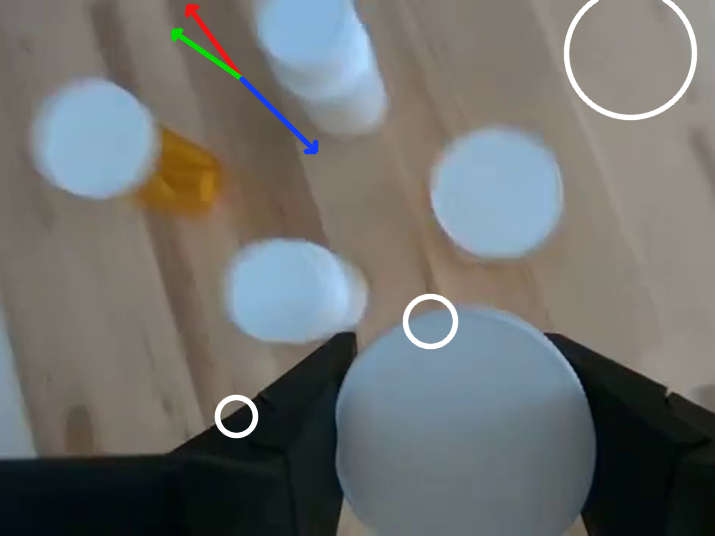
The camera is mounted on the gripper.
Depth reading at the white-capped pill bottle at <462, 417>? About 7.9cm.
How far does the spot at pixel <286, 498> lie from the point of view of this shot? About 6.1cm.
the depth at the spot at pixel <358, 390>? About 8.2cm.
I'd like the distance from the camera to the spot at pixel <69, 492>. About 3.8cm.
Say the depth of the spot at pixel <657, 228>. About 20.8cm.
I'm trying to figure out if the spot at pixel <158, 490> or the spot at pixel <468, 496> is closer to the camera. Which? The spot at pixel <158, 490>.
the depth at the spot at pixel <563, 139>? About 22.0cm.
